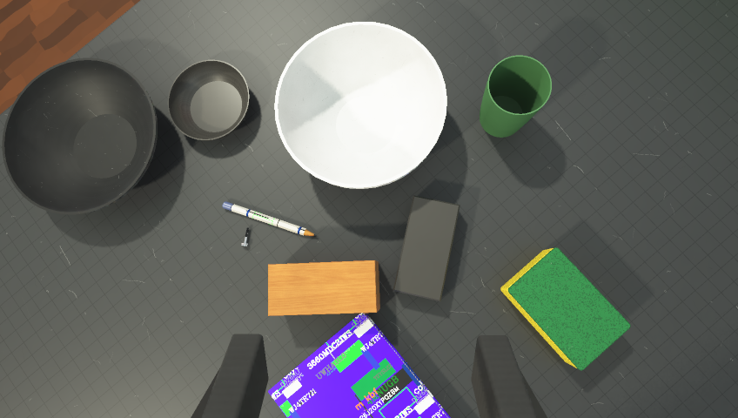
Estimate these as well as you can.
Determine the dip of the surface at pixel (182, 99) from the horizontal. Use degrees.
48 deg

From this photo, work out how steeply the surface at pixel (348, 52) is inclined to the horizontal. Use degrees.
62 deg

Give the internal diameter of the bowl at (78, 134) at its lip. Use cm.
16 centimetres

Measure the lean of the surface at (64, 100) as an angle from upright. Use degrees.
51 deg

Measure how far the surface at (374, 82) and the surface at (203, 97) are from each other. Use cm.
19 centimetres

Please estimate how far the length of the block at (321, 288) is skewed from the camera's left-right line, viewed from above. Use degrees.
2 deg

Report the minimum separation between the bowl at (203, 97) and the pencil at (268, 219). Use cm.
7 centimetres

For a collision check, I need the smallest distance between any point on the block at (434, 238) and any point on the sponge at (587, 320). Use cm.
6 centimetres

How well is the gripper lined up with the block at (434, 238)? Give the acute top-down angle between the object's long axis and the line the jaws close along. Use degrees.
78 deg

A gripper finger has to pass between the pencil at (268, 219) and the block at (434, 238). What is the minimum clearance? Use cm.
9 centimetres

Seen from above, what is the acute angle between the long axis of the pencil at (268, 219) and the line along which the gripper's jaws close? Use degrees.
19 deg

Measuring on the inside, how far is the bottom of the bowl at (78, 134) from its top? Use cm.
4 centimetres

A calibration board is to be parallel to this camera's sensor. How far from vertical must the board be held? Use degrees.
81 deg

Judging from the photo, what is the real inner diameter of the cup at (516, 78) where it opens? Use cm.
5 centimetres

